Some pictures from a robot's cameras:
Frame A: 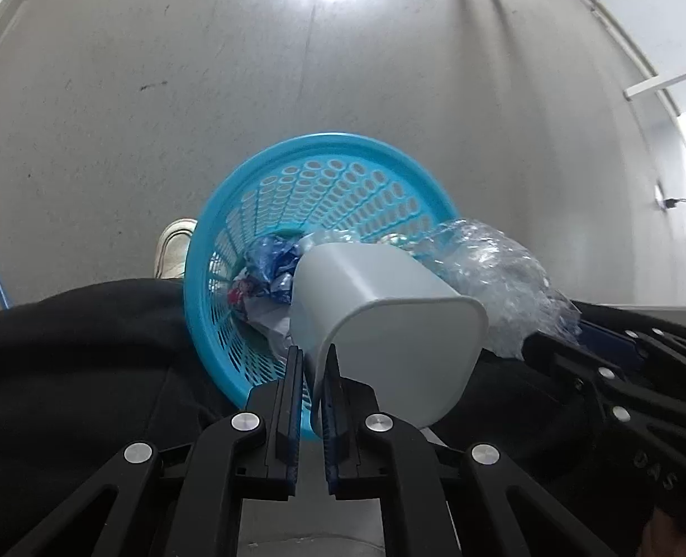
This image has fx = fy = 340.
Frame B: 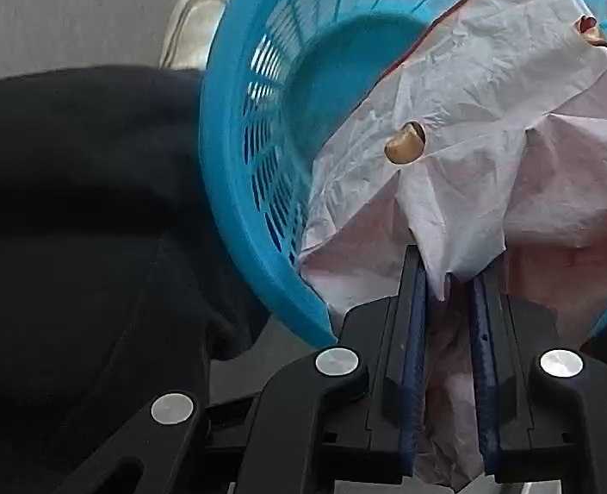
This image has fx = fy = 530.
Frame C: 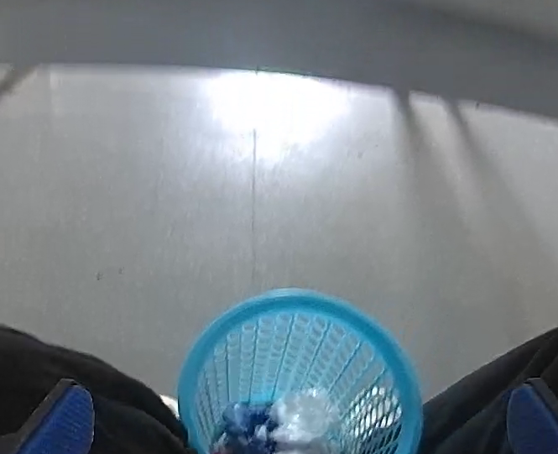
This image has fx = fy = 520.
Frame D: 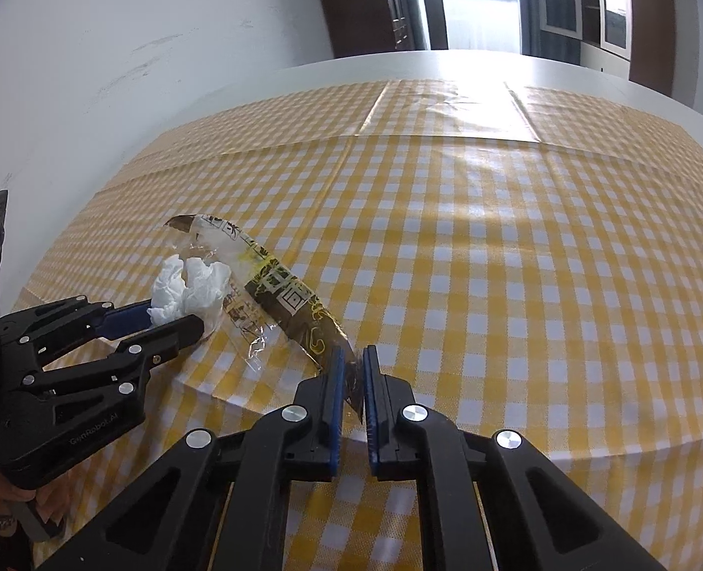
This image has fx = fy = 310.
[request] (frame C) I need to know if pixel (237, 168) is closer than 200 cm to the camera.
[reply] yes
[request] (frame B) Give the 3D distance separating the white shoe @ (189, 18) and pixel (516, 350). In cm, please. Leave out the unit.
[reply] 39.5
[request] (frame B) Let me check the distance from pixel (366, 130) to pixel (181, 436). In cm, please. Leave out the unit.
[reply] 9.9
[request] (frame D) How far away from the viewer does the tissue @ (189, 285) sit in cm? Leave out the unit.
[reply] 16.1
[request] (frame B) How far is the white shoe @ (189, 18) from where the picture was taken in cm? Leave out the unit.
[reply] 39.9
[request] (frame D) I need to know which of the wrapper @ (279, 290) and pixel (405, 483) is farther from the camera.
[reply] wrapper @ (279, 290)
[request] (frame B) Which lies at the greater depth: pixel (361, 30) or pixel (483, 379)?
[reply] pixel (361, 30)
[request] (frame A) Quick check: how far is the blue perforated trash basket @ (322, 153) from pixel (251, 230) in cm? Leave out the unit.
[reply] 17.3
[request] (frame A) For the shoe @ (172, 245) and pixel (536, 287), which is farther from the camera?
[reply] shoe @ (172, 245)
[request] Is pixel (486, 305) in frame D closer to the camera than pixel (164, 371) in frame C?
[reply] yes
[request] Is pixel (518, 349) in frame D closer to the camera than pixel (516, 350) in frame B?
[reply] no
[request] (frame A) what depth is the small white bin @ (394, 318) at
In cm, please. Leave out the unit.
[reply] 12.0
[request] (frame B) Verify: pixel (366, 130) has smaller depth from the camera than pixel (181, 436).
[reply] no
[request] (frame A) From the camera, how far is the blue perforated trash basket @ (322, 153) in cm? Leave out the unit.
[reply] 29.3
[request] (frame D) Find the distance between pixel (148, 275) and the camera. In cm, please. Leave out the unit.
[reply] 22.4
